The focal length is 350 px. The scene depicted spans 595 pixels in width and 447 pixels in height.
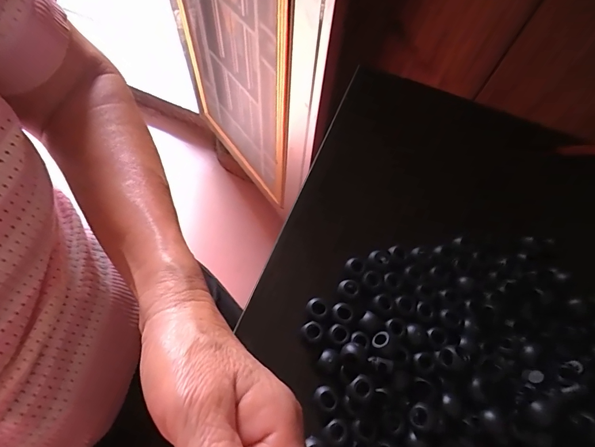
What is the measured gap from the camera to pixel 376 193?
0.571 metres

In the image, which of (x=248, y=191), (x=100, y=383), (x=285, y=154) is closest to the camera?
(x=100, y=383)

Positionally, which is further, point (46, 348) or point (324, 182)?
point (324, 182)

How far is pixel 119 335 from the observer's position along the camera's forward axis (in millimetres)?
303

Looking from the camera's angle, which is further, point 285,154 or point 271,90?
point 285,154

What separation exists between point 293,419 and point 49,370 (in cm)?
20.6

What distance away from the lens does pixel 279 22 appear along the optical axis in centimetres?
49.1

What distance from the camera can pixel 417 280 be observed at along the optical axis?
235 millimetres

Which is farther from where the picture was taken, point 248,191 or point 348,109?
point 248,191

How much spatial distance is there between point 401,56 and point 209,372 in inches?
20.40

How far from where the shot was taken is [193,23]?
0.765 m

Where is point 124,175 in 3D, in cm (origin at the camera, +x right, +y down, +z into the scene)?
(-11.6, -3.2, 23.6)

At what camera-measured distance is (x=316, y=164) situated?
56.6 centimetres

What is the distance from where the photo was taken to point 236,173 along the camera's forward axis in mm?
1138

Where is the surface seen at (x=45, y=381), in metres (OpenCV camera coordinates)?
(-0.179, 0.112, 0.250)

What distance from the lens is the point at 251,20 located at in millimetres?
563

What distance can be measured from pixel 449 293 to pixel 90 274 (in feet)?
0.922

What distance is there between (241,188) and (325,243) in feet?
1.781

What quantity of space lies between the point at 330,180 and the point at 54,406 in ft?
1.473

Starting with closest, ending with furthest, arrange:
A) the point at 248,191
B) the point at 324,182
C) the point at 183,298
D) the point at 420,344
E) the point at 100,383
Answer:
the point at 183,298
the point at 420,344
the point at 100,383
the point at 324,182
the point at 248,191

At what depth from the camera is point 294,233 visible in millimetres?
704

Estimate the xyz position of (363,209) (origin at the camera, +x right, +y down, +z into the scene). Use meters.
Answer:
(0.114, -0.023, 0.606)

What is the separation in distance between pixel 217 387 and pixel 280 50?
19.47 inches
